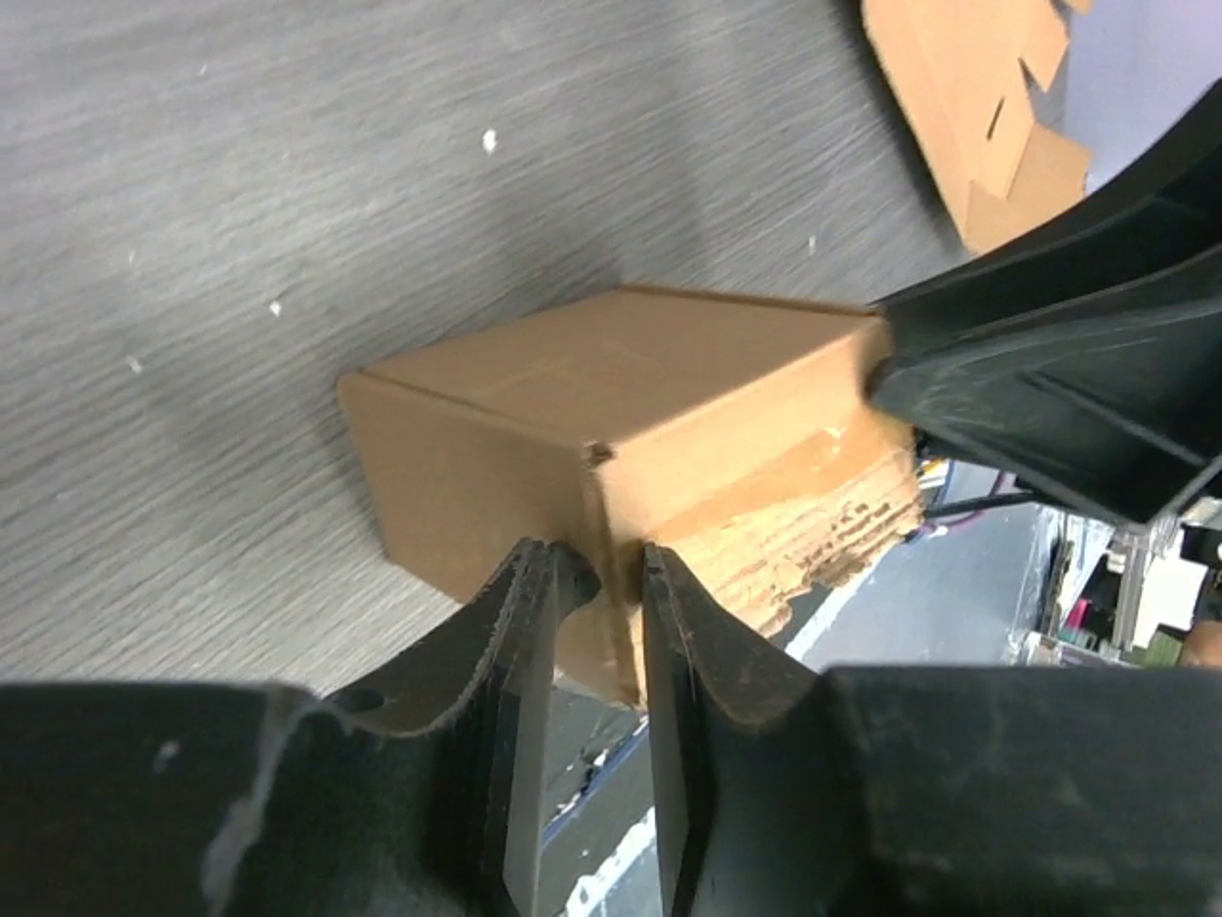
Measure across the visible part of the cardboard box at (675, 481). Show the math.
True size ~ 14.0 cm
Edge pixels: (402, 563), (887, 418)
Apparent size = sqrt((887 - 402)**2 + (563 - 418)**2) = 506 px
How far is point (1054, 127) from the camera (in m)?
0.555
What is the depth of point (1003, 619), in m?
0.743
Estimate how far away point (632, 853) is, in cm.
35.8
